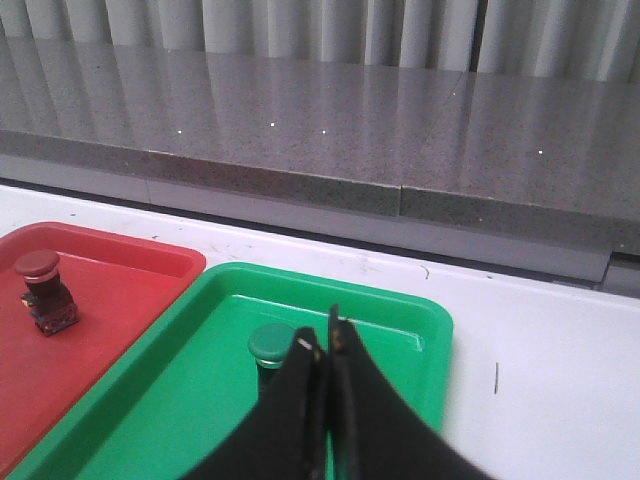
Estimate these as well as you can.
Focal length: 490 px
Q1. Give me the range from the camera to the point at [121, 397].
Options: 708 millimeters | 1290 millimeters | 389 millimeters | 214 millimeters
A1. 389 millimeters

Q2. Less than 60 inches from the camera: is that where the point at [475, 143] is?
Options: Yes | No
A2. Yes

